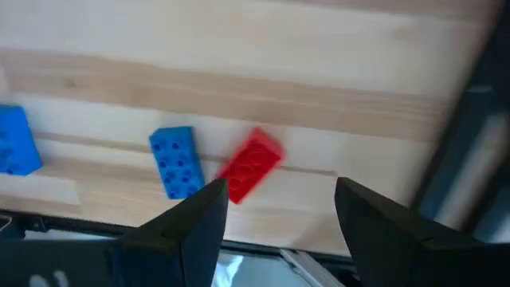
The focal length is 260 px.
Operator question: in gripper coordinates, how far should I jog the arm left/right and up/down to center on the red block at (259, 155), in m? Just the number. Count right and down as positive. [-0.01, 0.03]
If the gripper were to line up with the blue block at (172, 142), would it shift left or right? left
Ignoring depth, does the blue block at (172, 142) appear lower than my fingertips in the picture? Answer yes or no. no
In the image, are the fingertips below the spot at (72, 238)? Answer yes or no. no
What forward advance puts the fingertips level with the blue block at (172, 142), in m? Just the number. 0.11
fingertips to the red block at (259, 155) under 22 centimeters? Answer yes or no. yes
